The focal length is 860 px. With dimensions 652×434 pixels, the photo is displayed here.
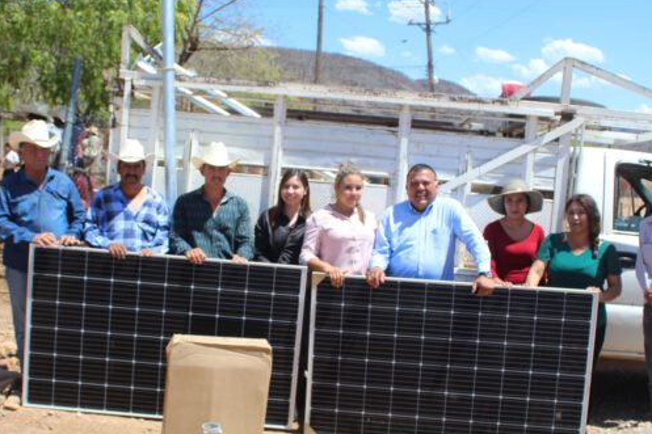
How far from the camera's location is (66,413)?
19.1 ft

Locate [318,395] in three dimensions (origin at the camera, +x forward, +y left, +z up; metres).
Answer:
(5.81, 0.05, -1.20)

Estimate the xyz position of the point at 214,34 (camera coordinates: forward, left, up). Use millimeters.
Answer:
(18520, 2393, 3906)

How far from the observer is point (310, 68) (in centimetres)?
6891

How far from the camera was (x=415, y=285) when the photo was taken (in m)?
5.75

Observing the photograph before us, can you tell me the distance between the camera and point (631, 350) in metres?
7.01

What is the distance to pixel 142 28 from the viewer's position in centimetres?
1137

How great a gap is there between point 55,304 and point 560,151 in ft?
13.6

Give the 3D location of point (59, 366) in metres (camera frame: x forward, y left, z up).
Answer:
(5.84, 1.83, -1.03)

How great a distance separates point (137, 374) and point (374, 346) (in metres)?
1.62

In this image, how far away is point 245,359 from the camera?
5165 millimetres

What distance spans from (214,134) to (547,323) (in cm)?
317

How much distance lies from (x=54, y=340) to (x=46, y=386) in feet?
1.07

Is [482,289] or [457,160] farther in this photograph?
[457,160]

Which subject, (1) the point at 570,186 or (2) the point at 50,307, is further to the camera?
(1) the point at 570,186

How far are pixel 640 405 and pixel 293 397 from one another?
3.44 m

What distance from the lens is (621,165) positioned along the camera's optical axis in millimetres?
7070

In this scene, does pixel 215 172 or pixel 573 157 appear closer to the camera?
pixel 215 172

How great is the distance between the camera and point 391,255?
19.4 ft

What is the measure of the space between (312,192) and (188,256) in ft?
5.84

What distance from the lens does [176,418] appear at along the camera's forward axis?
510 centimetres
